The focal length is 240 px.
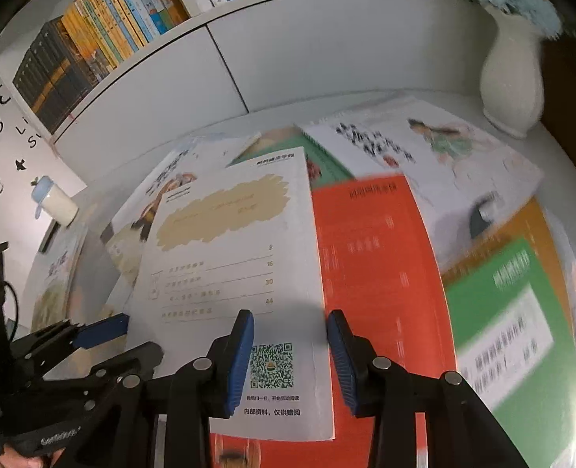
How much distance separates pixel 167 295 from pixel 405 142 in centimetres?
25.3

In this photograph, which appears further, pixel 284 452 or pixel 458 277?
pixel 458 277

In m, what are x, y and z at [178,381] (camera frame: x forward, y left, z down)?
(0.062, 0.036, 0.047)

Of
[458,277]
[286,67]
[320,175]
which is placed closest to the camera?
[458,277]

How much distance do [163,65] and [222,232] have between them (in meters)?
0.317

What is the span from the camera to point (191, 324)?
0.483ft

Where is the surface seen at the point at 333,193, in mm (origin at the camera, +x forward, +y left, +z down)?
(175, -33, -30)

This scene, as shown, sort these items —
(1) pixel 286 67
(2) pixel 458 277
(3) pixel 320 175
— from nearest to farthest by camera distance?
(2) pixel 458 277 < (3) pixel 320 175 < (1) pixel 286 67

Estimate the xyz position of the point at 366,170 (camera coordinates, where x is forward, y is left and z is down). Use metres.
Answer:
(0.194, -0.066, -0.054)

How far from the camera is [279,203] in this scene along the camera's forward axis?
183 mm

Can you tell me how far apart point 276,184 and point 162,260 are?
11.8 centimetres

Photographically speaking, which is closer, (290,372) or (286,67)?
(290,372)

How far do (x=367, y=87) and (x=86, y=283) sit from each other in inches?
19.33

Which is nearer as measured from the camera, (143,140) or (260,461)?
(260,461)

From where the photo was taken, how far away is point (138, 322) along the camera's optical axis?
0.164m

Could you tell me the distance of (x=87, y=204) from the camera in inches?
16.30

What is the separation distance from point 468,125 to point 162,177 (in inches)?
15.70

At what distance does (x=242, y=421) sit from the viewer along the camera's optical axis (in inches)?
4.07

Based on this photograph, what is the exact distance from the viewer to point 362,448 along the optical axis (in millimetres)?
81

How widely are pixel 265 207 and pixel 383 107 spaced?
0.209 metres

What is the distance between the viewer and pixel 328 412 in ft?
0.315

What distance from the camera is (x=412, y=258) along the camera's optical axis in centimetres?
13.0

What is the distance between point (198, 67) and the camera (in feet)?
0.949
